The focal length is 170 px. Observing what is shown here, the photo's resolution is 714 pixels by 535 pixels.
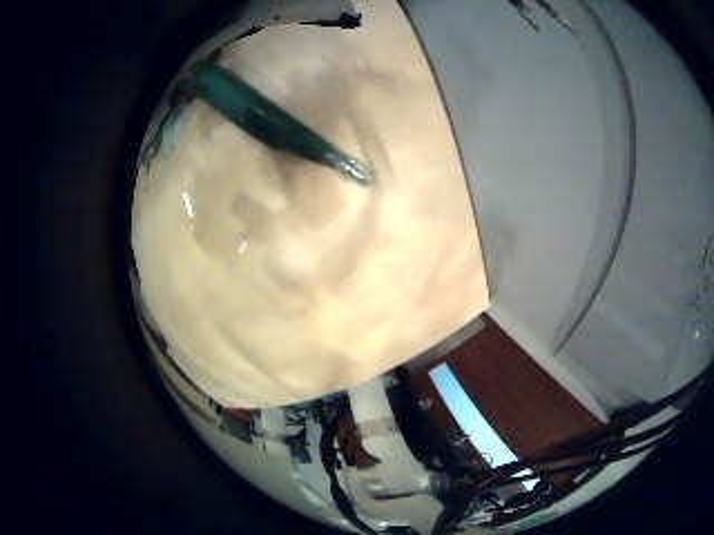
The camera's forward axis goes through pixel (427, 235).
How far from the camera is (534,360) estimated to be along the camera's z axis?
99.8 cm

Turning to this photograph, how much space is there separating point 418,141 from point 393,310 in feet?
0.714

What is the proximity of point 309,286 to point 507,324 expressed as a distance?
1548 millimetres

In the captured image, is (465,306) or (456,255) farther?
(465,306)

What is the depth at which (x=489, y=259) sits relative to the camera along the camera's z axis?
118.0cm

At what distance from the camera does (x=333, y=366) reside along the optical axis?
0.706 ft

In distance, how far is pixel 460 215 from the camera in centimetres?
21.3

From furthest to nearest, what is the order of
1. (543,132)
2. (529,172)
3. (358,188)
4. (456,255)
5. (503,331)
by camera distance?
(503,331) > (529,172) > (543,132) > (456,255) > (358,188)

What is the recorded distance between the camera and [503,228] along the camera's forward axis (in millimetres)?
886

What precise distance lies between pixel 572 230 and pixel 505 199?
0.346 m

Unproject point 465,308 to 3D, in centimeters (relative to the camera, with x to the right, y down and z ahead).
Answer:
(7.0, 13.9, 29.9)

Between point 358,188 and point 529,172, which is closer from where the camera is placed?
point 358,188

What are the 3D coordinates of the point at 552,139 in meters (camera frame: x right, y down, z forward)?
(0.397, -0.309, 0.408)

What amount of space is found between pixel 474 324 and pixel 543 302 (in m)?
0.918

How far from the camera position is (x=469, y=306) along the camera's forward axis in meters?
0.302

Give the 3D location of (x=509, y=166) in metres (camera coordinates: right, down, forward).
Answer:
(0.345, -0.296, 0.634)

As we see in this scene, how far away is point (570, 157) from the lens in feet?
1.269

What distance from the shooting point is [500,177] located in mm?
713

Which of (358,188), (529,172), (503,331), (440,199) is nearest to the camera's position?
(358,188)

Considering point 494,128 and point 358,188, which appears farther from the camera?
point 494,128

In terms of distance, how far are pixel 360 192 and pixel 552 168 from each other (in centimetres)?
61.4

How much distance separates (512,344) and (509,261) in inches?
35.02

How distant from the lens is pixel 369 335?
22.2 cm
